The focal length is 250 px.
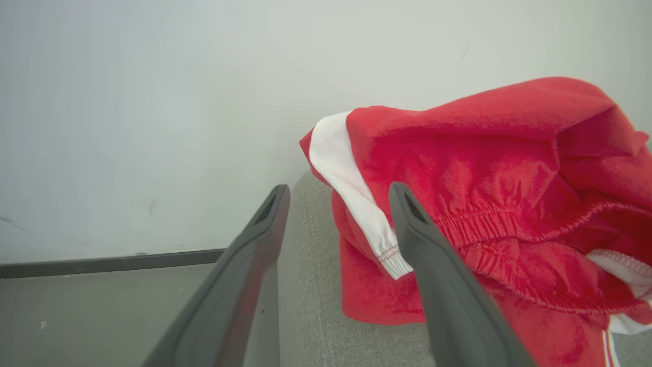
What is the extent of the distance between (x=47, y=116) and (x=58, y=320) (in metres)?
0.375

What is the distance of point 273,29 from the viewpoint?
0.303 m

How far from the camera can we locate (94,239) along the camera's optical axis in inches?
20.29

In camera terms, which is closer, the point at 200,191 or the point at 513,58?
the point at 513,58

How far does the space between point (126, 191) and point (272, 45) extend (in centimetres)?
36.8

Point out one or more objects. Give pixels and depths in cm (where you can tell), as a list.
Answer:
- seat (310, 306): 20.6 cm
- clothing (484, 168)

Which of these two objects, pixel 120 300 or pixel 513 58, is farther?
pixel 120 300

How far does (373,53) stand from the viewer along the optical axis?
13.19 inches

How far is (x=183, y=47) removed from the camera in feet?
0.997

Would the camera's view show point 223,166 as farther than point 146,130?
Yes

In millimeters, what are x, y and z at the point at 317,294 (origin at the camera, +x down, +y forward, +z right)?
(92, 204, -7)

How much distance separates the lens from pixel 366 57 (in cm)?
33.7

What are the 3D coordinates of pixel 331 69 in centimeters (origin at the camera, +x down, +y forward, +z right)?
(-15.1, 34.3, 0.7)

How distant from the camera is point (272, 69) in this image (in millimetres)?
334

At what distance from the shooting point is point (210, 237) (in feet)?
1.832

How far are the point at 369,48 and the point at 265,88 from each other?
149 millimetres

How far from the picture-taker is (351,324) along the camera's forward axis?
0.174m

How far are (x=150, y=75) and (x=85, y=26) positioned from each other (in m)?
0.079
